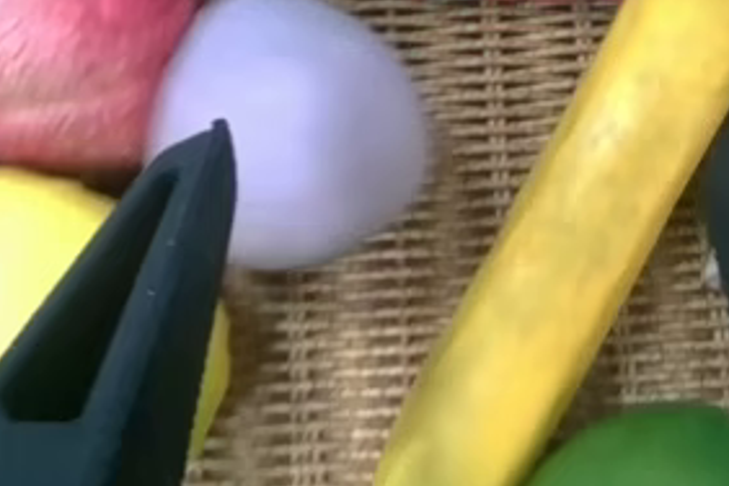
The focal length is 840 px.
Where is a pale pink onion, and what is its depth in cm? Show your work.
Location: (295, 127)
Edge pixels: (197, 19), (375, 230)
Span in the image = √((375 − 197)² + (230 − 19)²) = 276 px
Real span ≈ 6.3 cm
Depth = focal length × real span / span in the image = 840 × 6.3 / 276 = 19.2 cm
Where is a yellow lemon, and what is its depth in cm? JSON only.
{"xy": [9, 285], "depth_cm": 16.5}
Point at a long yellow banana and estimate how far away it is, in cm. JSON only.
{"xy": [621, 192], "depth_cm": 19.8}
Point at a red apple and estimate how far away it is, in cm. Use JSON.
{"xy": [47, 21], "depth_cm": 17.0}
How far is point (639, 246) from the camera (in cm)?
20.1
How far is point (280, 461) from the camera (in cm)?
21.8
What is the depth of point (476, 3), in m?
0.249
